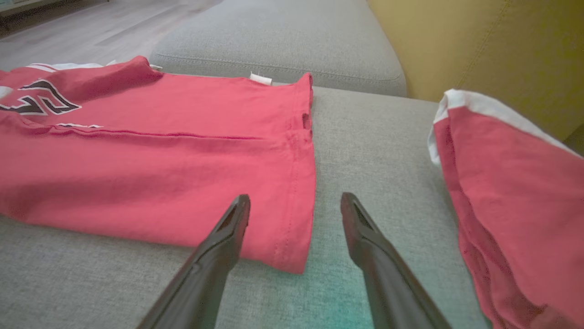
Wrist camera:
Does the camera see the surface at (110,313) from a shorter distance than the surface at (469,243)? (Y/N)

Y

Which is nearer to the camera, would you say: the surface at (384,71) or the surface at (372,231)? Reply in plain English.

The surface at (372,231), I think.

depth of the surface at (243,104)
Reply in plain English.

Roughly 8.9 inches from the viewpoint.

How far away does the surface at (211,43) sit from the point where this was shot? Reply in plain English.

It's about 17.0 inches away.

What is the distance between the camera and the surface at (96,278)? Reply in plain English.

Maybe 4.3 inches.

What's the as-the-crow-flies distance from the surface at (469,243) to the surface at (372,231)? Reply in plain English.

It's about 3.8 inches.

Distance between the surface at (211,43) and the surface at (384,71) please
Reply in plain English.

Around 13.3 inches.

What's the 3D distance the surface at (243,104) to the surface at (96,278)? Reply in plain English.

I get 7.1 inches.

